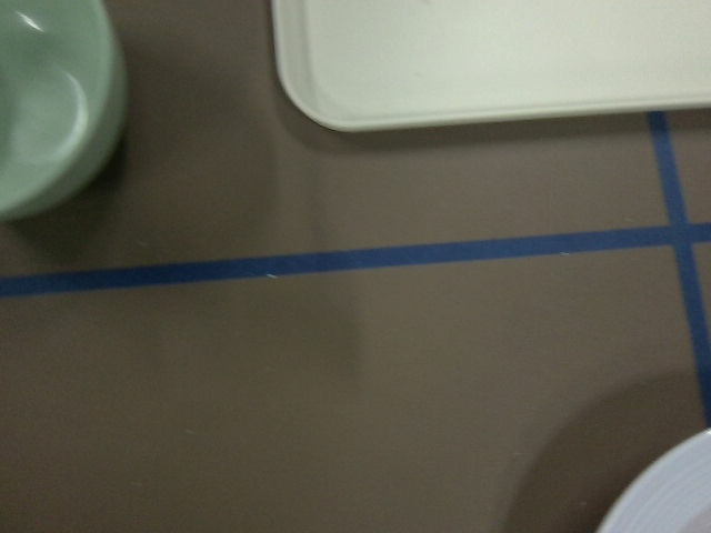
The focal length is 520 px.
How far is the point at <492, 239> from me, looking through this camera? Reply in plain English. About 25.8 cm.
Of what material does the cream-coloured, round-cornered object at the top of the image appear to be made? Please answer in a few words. Apparently smooth, rigid plastic.
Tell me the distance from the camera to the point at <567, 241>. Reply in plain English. About 25.8 cm.
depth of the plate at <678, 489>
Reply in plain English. It's about 21.5 cm away.
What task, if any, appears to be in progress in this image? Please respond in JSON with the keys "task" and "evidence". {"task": "unclear", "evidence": "Several objects rest on or above a brown surface marked with blue lines, but no manipulation of them is visible."}
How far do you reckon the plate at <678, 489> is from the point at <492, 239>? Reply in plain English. The distance is about 13.3 cm.
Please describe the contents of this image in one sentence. The image shows a brown surface marked with crossing blue lines, with a glossy green rounded vessel at the upper left, a cream-coloured tray at the top, and part of a white round object at the lower right.
